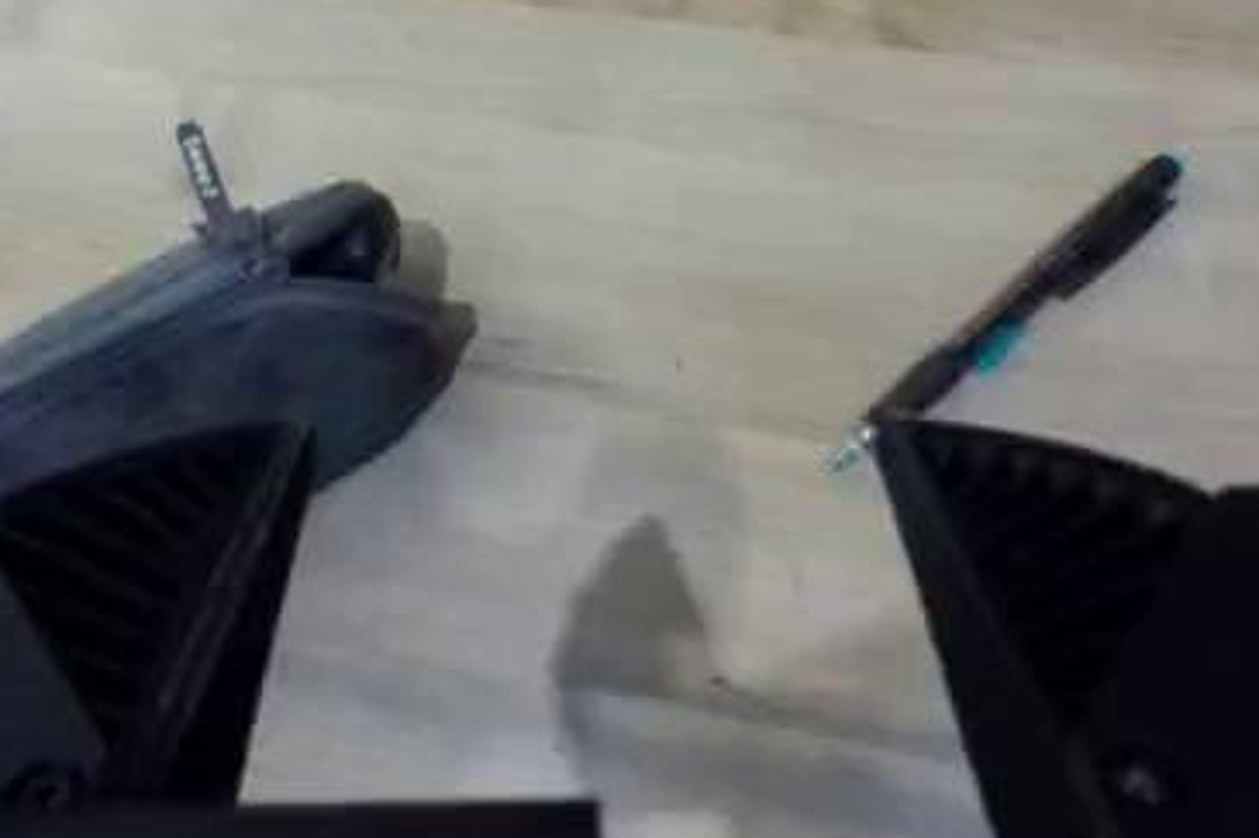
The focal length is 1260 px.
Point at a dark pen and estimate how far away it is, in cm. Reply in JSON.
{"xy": [1129, 212], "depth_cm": 39.4}
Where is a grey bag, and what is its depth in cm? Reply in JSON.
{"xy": [256, 329], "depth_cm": 35.8}
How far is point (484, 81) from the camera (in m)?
0.45
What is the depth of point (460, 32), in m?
0.45
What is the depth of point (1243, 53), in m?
0.41
